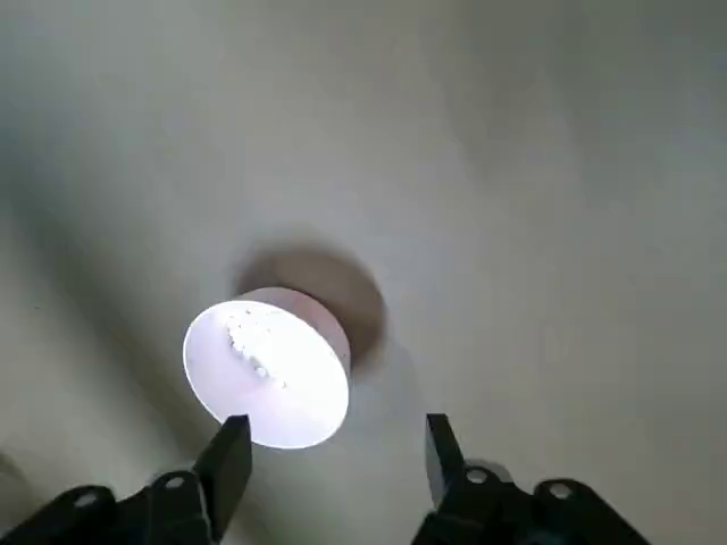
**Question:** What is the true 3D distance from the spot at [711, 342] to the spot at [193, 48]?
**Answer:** 13.8 in

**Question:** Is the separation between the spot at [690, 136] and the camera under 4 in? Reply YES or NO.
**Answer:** NO

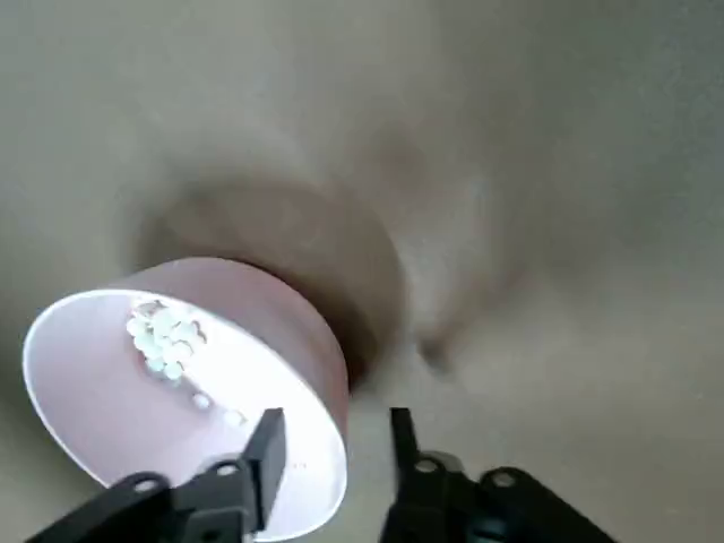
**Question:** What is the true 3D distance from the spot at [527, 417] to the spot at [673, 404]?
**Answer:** 2.0 in

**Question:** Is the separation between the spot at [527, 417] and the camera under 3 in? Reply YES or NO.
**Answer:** NO

